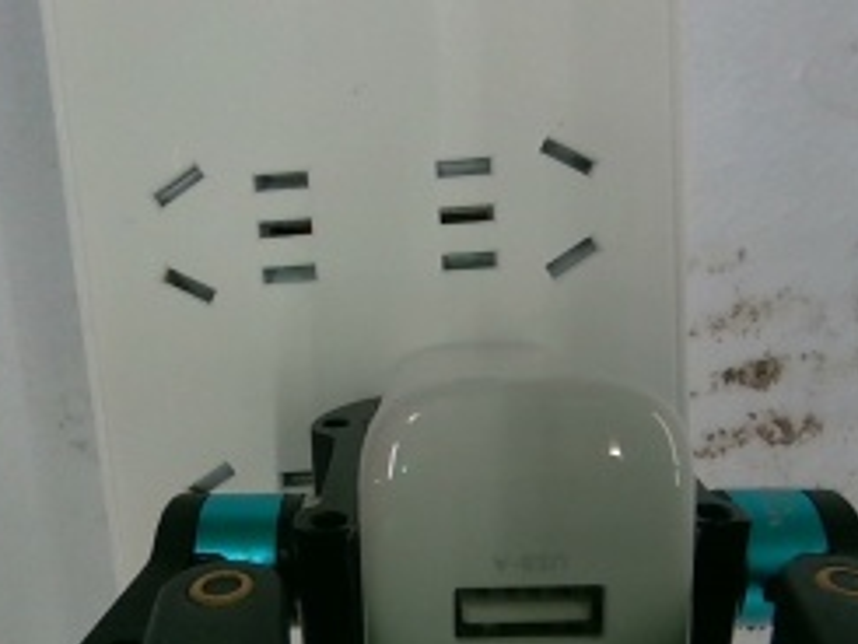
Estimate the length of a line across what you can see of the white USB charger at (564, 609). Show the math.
Physical size ~ 3.1 cm
Opposite edges: (365, 609), (691, 609)
Size in pixels = 691 - 365 = 326 px
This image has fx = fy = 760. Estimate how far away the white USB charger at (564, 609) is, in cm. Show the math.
Depth = focal length * physical size / size in pixels = 760 * 3.1 / 326 = 7.2 cm
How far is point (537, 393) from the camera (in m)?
0.070
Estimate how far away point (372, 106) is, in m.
0.103
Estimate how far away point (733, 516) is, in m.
0.080
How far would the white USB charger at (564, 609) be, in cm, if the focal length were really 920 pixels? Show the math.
Depth = focal length * physical size / size in pixels = 920 * 3.1 / 326 = 8.7 cm
